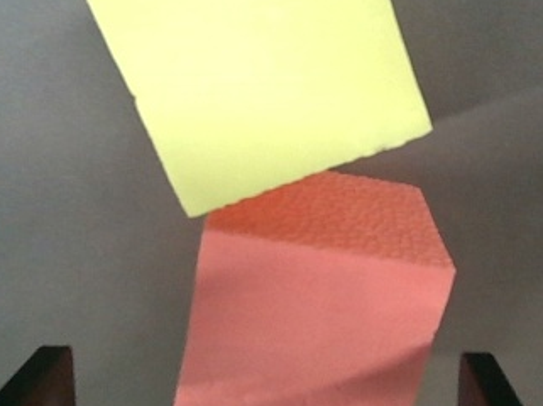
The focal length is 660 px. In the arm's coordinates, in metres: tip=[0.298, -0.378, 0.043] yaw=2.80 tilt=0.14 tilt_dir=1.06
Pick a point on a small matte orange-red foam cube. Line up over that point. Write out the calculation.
Small matte orange-red foam cube: at (313, 335)
Where the gripper would land: (266, 385)
Error right in the image ≈ 0.013 m
Error up in the image ≈ 0.018 m
Image right, in the arm's axes = (cos(yaw), sin(yaw)) = (cos(2.80), sin(2.80)) = (-0.942, 0.335)
Image up, in the arm's axes = (-sin(yaw), cos(yaw)) = (-0.335, -0.942)
Move = error right × image right + error up × image up = 0.013 × (-0.942, 0.335) + 0.018 × (-0.335, -0.942) = (-0.018, -0.013) m
Goal = tip + move = (0.298, -0.378) + (-0.018, -0.013) = (0.280, -0.391) m
Length of the move = √((-0.018)² + (-0.013)²) = 0.022 m
Lined up before moving (within 0.02 m)? 0.022 ≥ 0.02, so no
